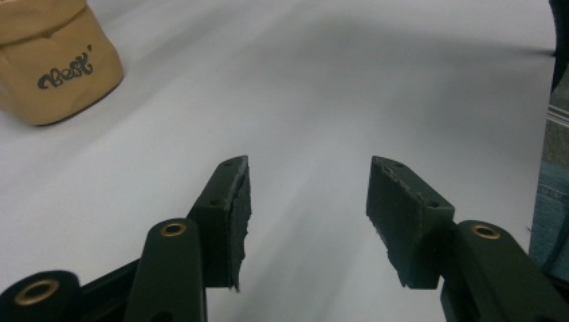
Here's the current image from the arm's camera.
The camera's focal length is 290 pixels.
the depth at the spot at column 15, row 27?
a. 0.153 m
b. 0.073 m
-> a
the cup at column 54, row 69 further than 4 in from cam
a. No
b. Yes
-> b
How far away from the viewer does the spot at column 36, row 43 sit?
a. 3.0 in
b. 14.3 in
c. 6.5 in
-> c
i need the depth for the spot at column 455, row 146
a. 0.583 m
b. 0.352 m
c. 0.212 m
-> c
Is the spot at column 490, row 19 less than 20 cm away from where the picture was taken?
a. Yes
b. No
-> b
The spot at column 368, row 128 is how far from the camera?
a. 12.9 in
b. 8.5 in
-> b
